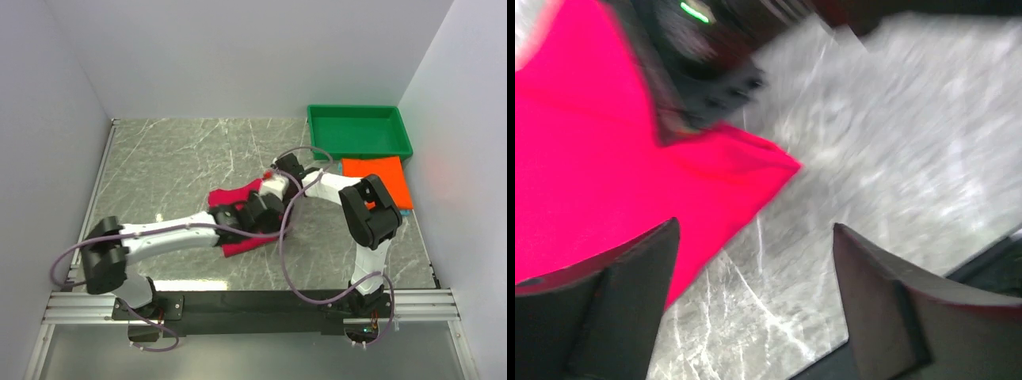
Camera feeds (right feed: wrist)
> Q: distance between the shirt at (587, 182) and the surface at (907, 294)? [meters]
roughly 0.255 meters
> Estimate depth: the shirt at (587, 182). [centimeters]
Close to 25.0 centimeters.
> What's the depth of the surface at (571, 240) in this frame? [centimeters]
That's 24.9 centimeters.
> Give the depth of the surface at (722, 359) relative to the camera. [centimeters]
It's about 28.3 centimeters away.
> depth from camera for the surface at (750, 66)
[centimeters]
That's 20.5 centimeters.
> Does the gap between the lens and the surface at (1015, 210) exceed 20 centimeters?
Yes.
